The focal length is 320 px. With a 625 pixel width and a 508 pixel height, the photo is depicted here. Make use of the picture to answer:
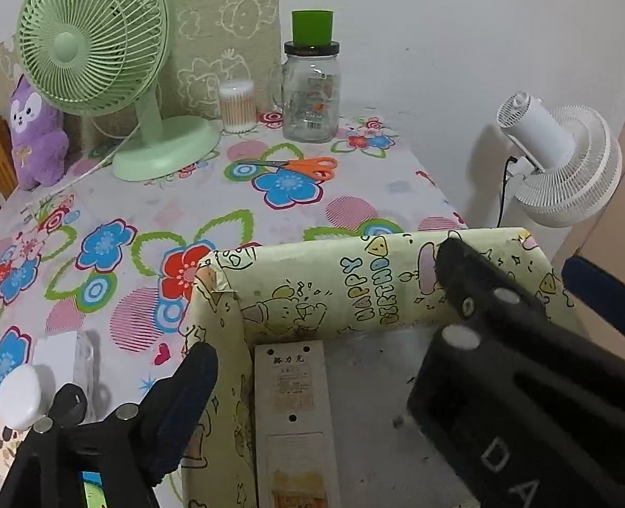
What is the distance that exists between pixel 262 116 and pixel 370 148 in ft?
0.67

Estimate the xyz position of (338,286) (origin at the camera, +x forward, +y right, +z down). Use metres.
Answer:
(0.172, 0.014, 0.017)

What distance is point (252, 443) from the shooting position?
0.504 feet

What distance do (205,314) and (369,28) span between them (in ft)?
1.76

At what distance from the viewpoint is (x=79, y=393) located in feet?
0.51

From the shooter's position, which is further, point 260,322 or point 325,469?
point 260,322

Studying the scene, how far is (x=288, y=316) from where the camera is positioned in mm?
184

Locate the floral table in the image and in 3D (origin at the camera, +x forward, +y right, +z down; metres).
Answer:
(189, 210), at (0.333, -0.135, -0.048)

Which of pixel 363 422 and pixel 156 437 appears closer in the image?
pixel 156 437

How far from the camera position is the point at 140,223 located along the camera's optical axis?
1.052ft

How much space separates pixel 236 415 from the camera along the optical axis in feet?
0.46

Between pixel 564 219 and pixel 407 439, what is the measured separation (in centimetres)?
54.7

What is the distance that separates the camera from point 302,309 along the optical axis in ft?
0.59

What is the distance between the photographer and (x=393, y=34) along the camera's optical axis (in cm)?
45.5

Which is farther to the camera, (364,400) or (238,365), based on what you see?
(364,400)

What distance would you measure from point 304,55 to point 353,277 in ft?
1.03

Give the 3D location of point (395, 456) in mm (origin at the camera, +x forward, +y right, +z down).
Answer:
(163, 50, 123)

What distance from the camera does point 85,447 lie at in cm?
5.7
